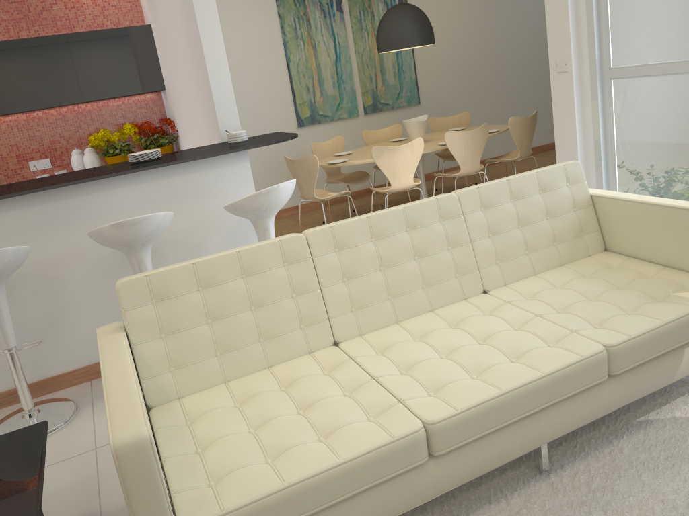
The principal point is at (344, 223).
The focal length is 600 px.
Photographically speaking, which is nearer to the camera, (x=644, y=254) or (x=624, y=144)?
(x=644, y=254)

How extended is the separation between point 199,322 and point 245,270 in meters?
0.27

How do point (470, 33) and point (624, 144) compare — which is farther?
point (470, 33)

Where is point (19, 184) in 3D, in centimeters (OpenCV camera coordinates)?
(-200, -24, 367)

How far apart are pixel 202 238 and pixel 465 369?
2.13 m

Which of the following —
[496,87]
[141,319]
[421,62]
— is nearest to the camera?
[141,319]

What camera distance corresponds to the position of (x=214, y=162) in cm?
374

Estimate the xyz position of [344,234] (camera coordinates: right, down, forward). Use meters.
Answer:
(0.00, 0.05, 2.60)

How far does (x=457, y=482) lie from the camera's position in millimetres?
1985

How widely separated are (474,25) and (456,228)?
5.95 m

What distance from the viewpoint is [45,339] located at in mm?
3495

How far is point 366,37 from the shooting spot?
7.35m

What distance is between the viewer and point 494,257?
2.87 meters

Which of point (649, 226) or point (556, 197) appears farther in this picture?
point (556, 197)

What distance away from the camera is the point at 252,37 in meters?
6.80

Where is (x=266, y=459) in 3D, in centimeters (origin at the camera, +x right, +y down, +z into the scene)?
(-25, 74, 187)

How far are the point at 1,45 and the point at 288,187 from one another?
12.6 ft

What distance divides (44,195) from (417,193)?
4809 millimetres

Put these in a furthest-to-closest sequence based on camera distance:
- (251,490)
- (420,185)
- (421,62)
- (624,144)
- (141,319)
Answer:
(421,62), (420,185), (624,144), (141,319), (251,490)

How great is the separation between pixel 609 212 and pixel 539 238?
41 cm

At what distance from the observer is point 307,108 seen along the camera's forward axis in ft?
23.6

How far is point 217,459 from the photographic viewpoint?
1879 mm

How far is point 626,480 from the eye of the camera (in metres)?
2.11
